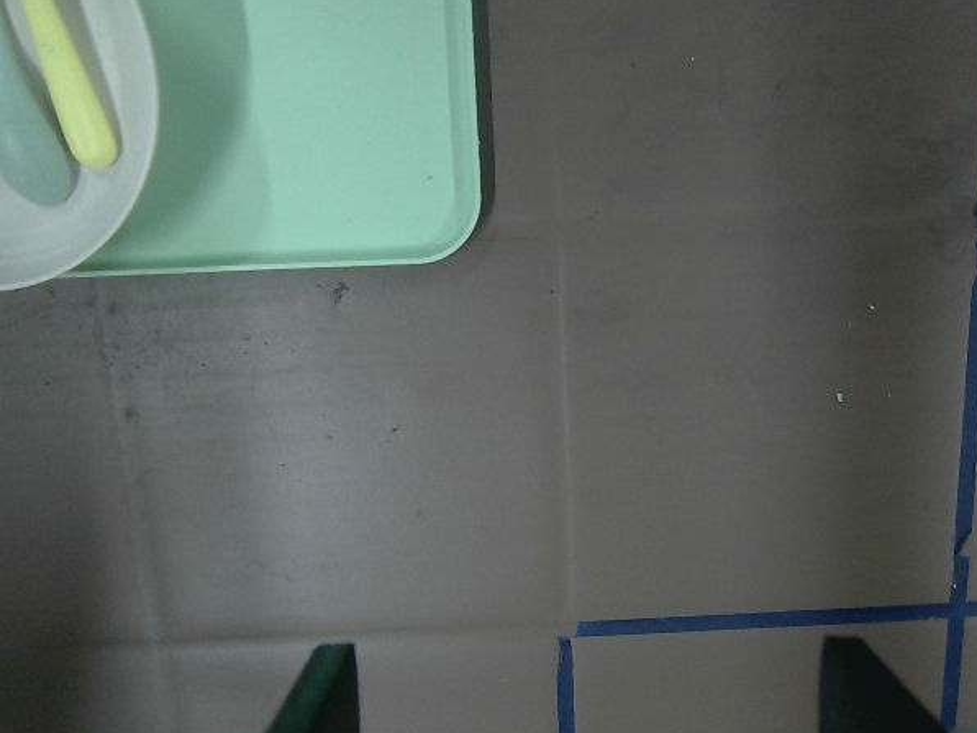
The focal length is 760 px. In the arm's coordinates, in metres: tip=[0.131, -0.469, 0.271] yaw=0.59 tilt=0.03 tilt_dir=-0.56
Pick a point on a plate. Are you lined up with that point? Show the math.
Plate: pixel (45, 240)
Spot straight below the gripper: (547, 424)
Offset right in the picture ≈ -0.266 m
Offset up in the picture ≈ 0.110 m
Picture right, in the arm's axes = (cos(yaw), sin(yaw)) = (cos(0.59), sin(0.59)) = (0.831, 0.556)
Picture up, in the arm's axes = (-sin(yaw), cos(yaw)) = (-0.556, 0.831)
Move = offset right × picture right + offset up × picture up = -0.266 × (0.831, 0.556) + 0.110 × (-0.556, 0.831) = (-0.282, -0.056) m
New position = tip + move = (0.131, -0.469) + (-0.282, -0.056) = (-0.151, -0.525) m
Length of the move = √((-0.282)² + (-0.056)²) = 0.288 m
Lined up (within 0.02 m)? 0.288 ≥ 0.02, so no
